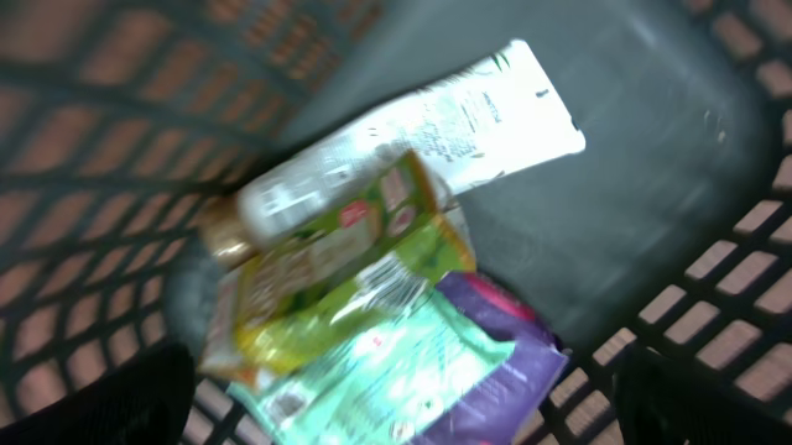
how to center the jaws on the purple packet? left or right, up or down, how much
1.8in right and 4.4in down
Estimate how far from the lens the purple packet is.
About 8.2in
From the fingertips, how far forward (along the gripper axis) is the printed barcode located at [391, 286]?
About 2.6in
